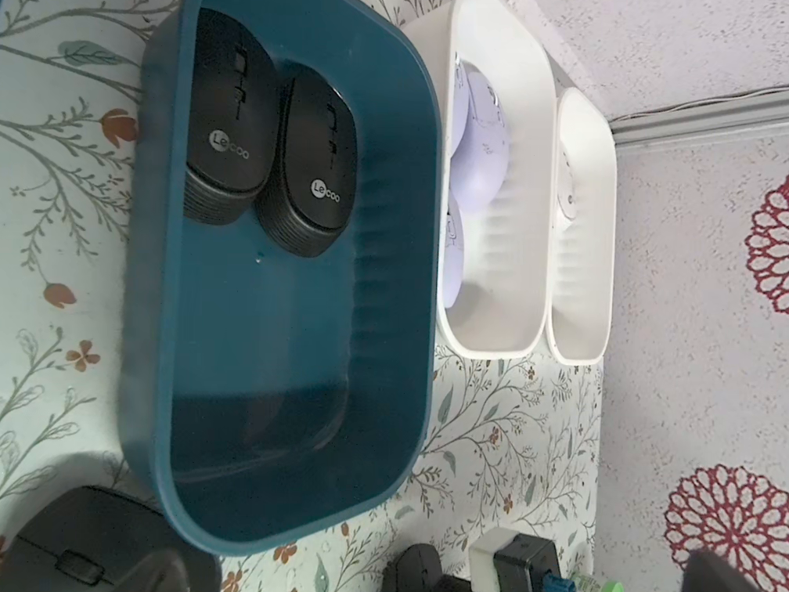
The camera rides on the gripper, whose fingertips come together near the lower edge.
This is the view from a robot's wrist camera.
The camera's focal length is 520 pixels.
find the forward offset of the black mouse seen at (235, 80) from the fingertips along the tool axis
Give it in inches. ~8.2 in
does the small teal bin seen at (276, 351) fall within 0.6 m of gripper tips yes
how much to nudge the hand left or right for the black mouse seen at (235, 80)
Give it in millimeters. 100 mm to the left
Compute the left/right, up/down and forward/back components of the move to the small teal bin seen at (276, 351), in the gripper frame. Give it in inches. 3.7 in to the left, then 3.2 in down, then 7.5 in forward
